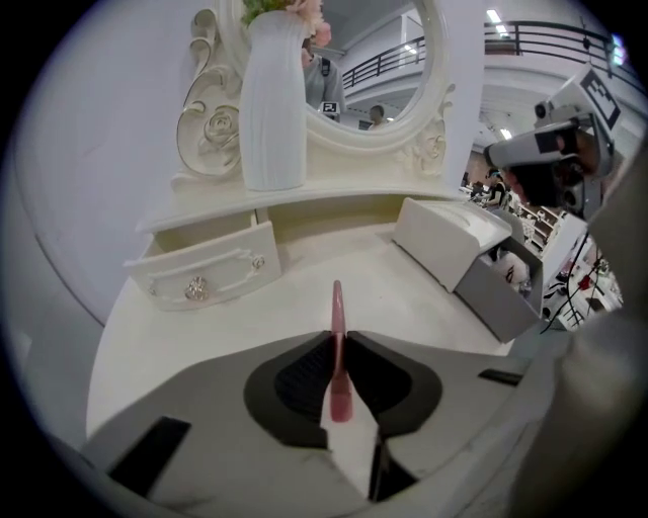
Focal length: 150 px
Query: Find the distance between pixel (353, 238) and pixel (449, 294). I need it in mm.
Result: 180mm
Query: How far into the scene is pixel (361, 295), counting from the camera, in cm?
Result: 17.7cm
